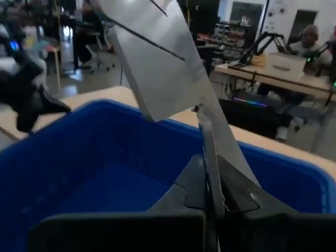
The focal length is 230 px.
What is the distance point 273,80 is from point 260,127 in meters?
0.45

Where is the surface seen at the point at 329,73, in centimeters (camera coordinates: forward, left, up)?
(209.9, -158.8, 52.1)

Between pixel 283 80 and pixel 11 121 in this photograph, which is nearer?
pixel 11 121

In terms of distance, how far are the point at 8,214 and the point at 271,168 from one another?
0.53m

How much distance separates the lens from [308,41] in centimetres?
282.5

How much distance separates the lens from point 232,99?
227.2cm

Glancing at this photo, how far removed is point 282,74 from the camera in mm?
1930

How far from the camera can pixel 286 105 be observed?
224.2cm

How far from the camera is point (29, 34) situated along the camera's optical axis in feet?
9.33

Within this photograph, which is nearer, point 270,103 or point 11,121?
point 11,121

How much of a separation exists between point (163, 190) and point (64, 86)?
3.40 metres

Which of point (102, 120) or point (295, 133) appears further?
point (295, 133)

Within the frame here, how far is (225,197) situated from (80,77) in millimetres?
4258

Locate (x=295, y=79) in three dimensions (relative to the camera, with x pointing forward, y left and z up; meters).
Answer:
(1.902, -1.114, 0.409)

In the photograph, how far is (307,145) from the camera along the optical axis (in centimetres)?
259.1

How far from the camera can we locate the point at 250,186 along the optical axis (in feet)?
0.24

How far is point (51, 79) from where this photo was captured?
3.48 m

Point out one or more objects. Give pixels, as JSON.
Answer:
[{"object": "grey sheet", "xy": [161, 59]}]
